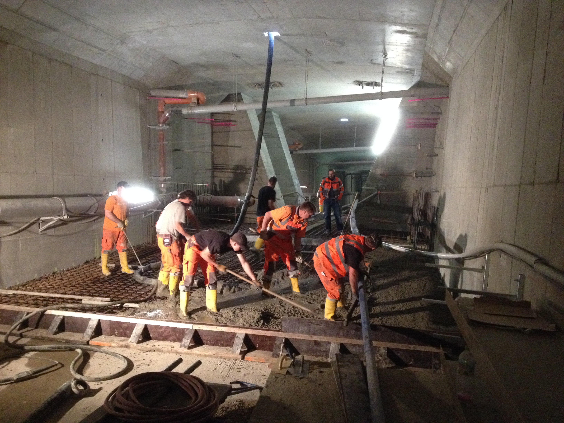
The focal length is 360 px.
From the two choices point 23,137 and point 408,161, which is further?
point 408,161

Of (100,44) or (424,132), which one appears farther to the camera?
(424,132)

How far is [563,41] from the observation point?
2.38 meters

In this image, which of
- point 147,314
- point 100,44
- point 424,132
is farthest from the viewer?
point 424,132

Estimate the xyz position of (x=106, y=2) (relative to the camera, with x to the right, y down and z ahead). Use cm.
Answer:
(-292, -346, 591)

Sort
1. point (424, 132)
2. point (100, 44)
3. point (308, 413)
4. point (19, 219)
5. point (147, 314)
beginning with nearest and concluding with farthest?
point (308, 413)
point (147, 314)
point (19, 219)
point (100, 44)
point (424, 132)

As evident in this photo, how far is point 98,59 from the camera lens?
7.75 m

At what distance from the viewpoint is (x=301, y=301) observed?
17.5 ft

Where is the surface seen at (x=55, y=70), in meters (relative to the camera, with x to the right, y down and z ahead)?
(-4.37, -2.71, 6.86)

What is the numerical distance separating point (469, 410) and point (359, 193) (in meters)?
8.63

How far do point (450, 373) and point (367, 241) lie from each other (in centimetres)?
174

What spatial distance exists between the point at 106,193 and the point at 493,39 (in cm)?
726

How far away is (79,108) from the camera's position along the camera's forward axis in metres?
7.42

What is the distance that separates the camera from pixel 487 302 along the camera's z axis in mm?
2471

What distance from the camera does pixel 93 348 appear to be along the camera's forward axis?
4156 millimetres

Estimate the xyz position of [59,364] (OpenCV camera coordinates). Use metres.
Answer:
(-2.41, 1.66, 3.86)

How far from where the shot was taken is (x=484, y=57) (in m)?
4.76

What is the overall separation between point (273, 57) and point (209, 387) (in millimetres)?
7778

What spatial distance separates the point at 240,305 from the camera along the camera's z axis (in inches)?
206

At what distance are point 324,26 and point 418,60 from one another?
2.64m

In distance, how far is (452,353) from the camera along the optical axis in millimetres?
3779

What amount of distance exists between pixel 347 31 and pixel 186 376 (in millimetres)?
6656
